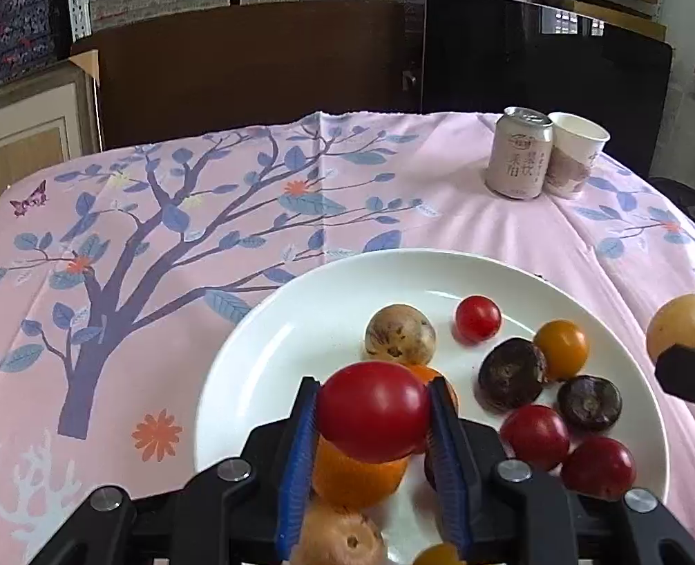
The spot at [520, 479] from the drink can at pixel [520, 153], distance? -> Approximately 39.5cm
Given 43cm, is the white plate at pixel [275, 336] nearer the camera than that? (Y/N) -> Y
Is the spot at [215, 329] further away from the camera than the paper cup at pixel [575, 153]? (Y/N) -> N
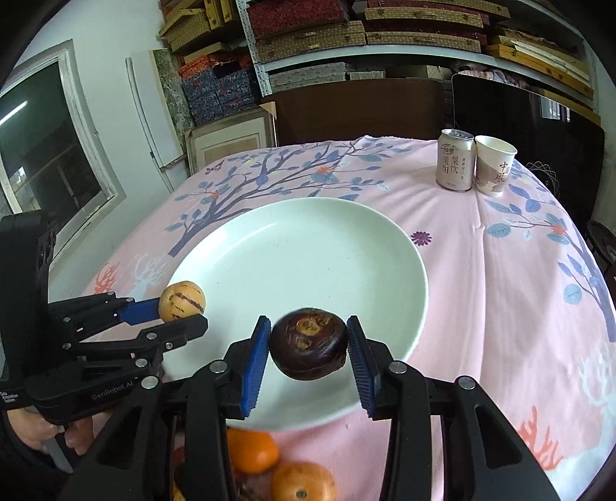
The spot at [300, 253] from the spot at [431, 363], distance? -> Approximately 17.7cm
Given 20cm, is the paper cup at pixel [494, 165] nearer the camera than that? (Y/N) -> N
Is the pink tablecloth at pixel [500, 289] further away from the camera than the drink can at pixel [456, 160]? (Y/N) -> N
